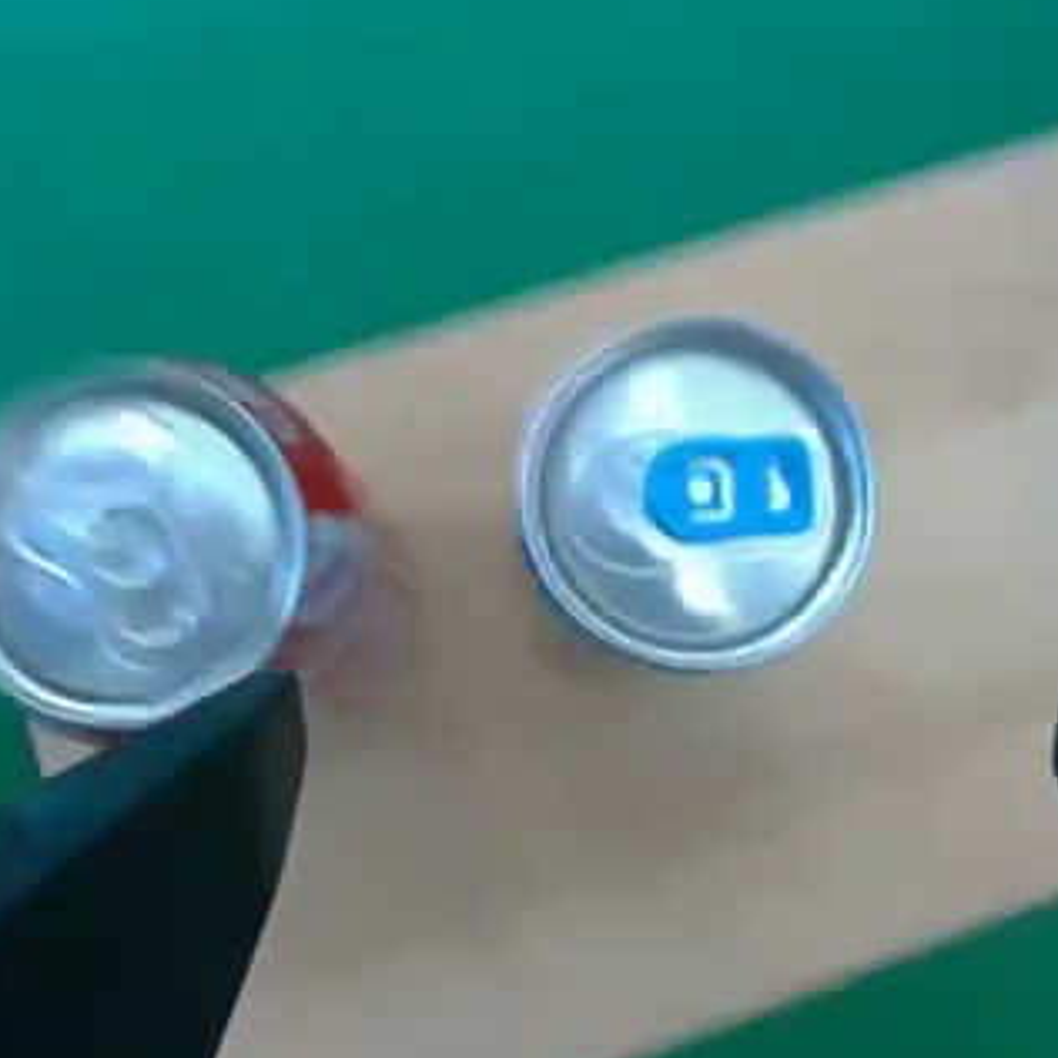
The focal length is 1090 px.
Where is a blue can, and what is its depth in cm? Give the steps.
Location: (698, 497)
Edges: (520, 495), (872, 495)
Apparent size = 872 − 520 = 352 px
Real size ≈ 5.2 cm
Distance = focal length × real size ÷ apparent size = 1090 × 5.2 ÷ 352 = 16.1 cm
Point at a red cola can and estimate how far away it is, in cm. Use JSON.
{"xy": [125, 557], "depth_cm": 16.2}
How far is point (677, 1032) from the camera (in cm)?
28.7
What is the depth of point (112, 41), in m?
0.355
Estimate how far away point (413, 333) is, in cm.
34.7
